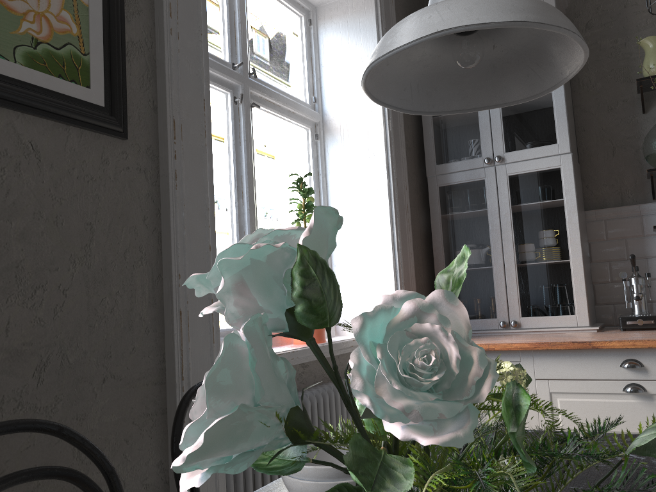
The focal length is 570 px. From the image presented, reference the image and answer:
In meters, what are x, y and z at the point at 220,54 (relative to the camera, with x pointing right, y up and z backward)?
(-1.89, 2.74, -8.11)

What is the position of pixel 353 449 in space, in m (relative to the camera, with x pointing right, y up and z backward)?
(0.00, -0.09, -0.24)

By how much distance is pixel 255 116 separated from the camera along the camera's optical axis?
8709 mm

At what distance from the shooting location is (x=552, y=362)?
252 cm

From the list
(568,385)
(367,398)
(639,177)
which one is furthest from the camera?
(639,177)

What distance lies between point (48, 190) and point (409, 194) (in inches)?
86.9

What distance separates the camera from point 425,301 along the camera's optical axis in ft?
0.83

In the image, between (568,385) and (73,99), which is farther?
(568,385)

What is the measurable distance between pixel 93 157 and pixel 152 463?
0.78 metres

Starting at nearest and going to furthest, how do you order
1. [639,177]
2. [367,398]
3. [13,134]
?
[367,398] → [13,134] → [639,177]

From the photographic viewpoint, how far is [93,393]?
132 cm

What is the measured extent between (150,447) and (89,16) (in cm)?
109

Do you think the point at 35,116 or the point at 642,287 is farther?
the point at 642,287

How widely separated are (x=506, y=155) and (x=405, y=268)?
2.78ft

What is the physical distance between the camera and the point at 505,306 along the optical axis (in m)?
3.07

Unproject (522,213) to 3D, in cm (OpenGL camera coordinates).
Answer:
(92, 18, -307)

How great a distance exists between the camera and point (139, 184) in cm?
150

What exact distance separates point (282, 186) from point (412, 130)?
235 inches

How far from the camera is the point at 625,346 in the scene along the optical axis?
2.34 metres

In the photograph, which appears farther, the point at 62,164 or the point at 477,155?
the point at 477,155

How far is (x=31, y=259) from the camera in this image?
1218mm

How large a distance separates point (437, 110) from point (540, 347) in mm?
1656

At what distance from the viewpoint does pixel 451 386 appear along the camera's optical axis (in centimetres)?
24
